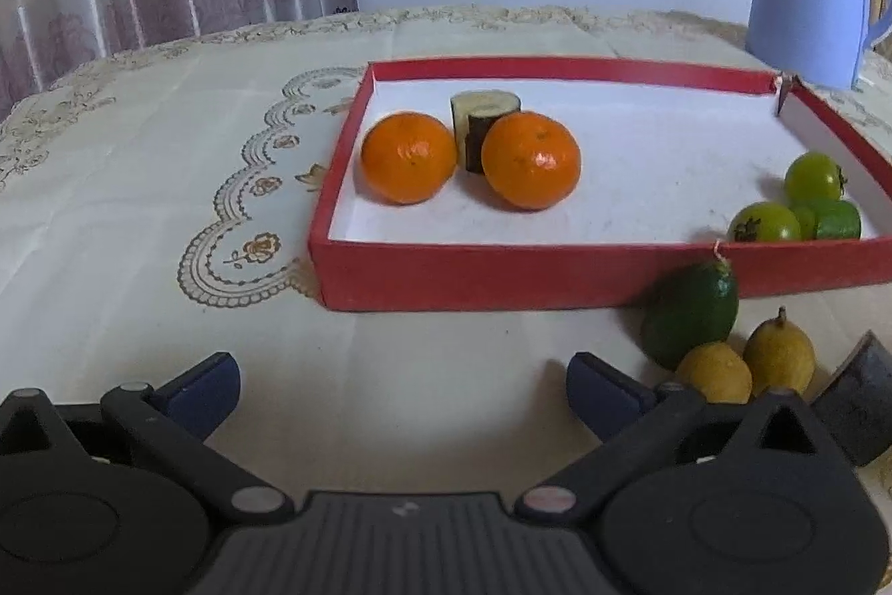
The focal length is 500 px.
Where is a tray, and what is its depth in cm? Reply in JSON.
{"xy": [683, 145], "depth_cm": 27.1}
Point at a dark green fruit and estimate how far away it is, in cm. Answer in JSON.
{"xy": [691, 311], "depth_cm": 14.2}
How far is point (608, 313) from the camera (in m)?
0.175
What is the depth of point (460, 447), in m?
0.138
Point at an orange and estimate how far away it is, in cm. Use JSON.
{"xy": [531, 160], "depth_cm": 20.7}
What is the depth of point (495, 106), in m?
0.239
